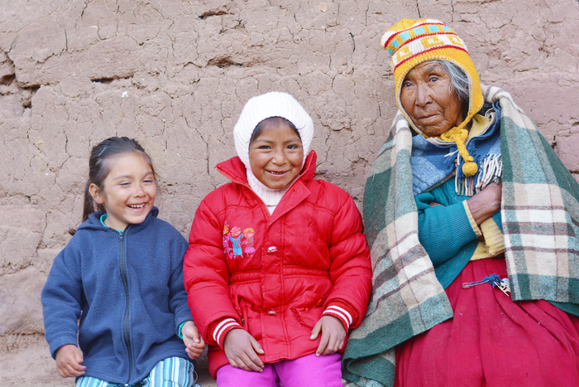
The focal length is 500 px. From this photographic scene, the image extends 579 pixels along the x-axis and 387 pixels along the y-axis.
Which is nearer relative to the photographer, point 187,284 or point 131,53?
point 187,284

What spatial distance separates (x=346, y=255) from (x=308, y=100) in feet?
3.33

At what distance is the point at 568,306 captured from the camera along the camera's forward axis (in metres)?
2.02

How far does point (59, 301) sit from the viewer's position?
2.25 meters

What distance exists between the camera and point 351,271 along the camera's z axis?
231 cm

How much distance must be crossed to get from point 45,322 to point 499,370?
189 centimetres

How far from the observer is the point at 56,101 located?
296cm

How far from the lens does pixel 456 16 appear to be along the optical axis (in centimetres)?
287

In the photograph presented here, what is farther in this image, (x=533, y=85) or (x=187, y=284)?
(x=533, y=85)

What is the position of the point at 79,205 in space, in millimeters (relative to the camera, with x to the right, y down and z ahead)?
(-1232, 73, 2947)

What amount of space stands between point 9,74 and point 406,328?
2702mm

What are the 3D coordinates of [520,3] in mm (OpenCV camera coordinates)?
(1301, -1066, 2822)

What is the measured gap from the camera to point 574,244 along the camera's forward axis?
6.80 feet

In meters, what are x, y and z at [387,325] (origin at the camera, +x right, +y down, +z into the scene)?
(0.42, 0.57, 2.17)

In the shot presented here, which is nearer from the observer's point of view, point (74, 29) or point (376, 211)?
point (376, 211)

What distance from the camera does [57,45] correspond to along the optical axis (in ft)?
9.79

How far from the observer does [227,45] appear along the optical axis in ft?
9.61

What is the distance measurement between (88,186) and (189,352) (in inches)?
37.9

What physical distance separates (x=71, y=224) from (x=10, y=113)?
2.52ft

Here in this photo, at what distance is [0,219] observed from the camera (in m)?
2.99

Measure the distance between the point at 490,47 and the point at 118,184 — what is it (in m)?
2.15
